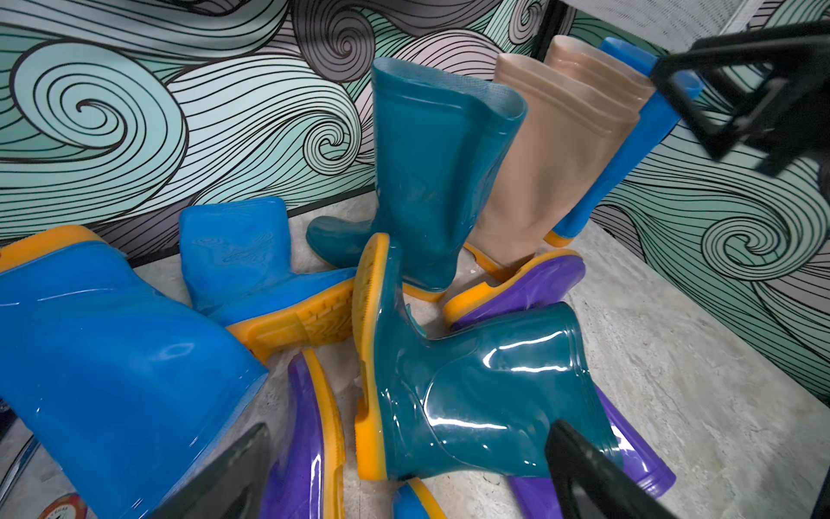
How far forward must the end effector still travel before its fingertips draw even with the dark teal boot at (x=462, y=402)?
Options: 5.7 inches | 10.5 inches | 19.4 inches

5.7 inches

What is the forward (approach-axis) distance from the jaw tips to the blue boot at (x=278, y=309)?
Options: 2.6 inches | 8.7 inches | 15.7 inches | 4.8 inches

8.7 inches

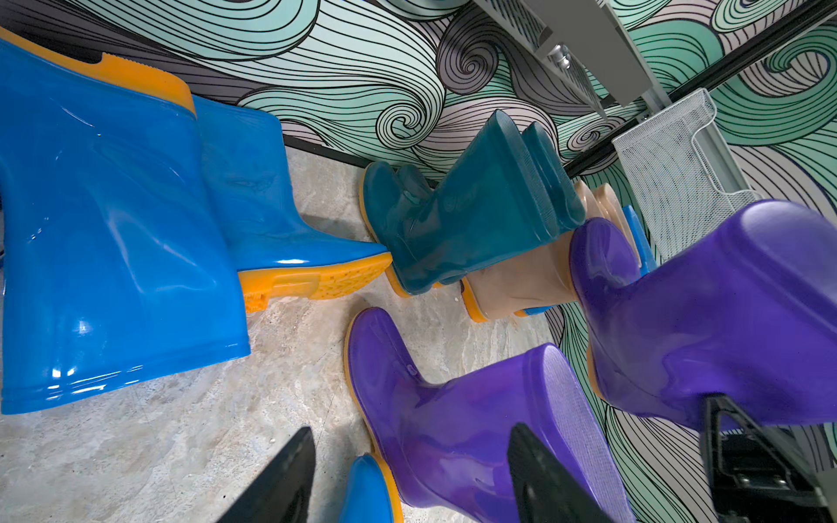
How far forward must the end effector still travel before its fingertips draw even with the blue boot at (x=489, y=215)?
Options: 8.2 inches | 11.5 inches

11.5 inches

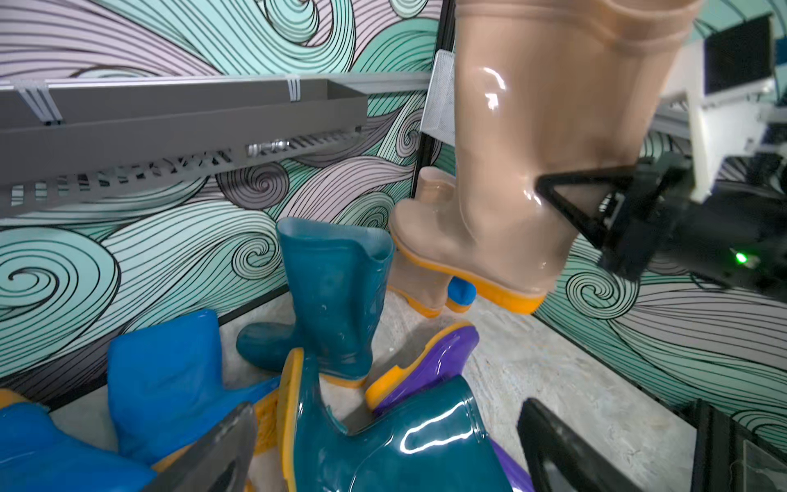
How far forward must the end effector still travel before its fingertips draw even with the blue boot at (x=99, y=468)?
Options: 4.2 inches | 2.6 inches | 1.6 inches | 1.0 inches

4.2 inches

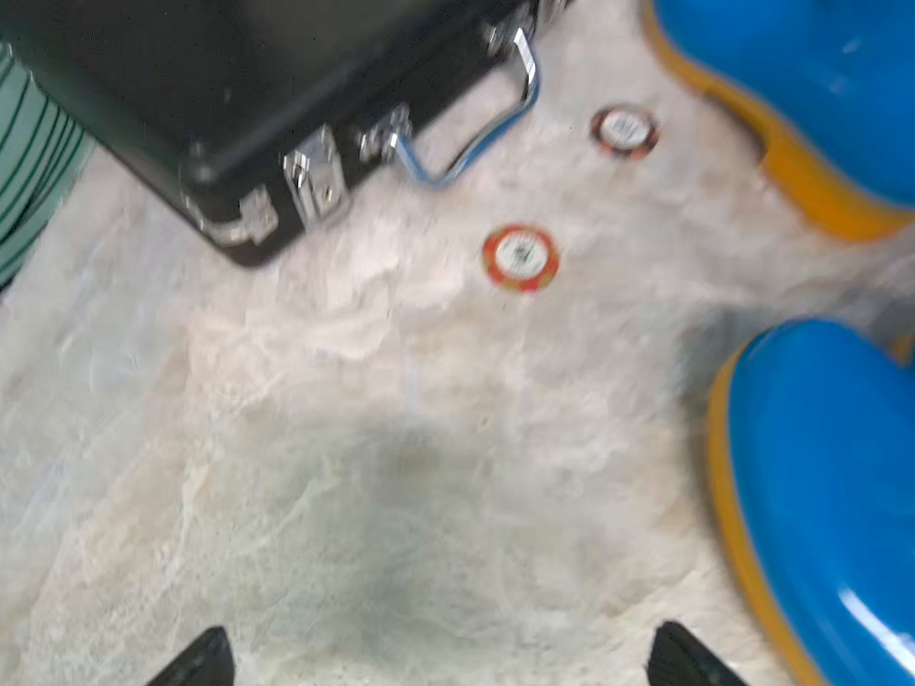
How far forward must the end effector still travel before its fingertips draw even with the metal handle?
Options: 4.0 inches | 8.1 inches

8.1 inches

